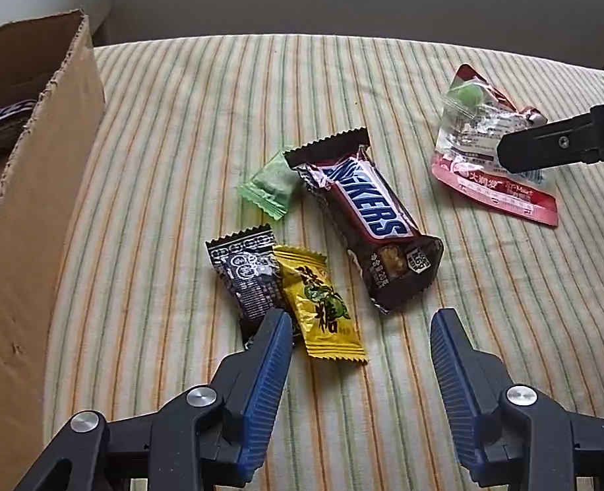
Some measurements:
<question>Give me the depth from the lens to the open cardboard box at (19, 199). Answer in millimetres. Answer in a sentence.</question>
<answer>From the viewpoint of this photo, the open cardboard box at (19, 199) is 114 millimetres away.</answer>
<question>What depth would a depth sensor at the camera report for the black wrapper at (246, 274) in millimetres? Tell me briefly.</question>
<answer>The depth of the black wrapper at (246, 274) is 152 millimetres.</answer>
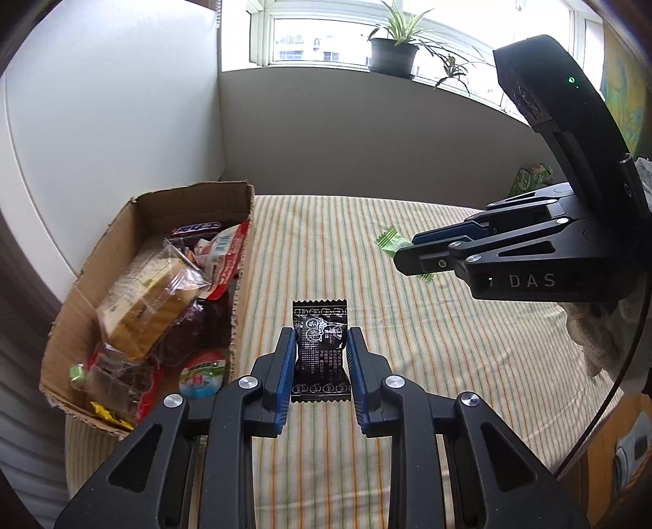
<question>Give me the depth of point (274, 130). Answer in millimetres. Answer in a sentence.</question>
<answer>From the viewpoint of this photo, point (274, 130) is 642 millimetres away.</answer>
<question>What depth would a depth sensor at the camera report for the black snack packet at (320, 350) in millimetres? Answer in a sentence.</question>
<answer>The depth of the black snack packet at (320, 350) is 113 millimetres.</answer>
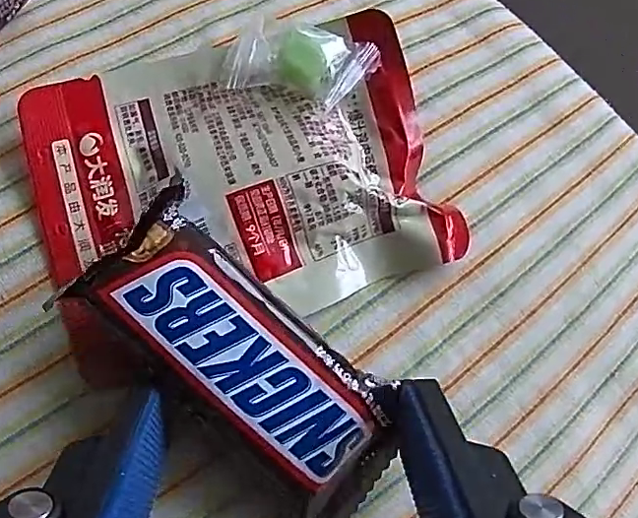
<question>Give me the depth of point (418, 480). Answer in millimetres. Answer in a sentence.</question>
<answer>From the viewpoint of this photo, point (418, 480) is 99 millimetres away.</answer>
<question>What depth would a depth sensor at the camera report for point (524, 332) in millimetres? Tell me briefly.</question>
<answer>The depth of point (524, 332) is 148 millimetres.</answer>
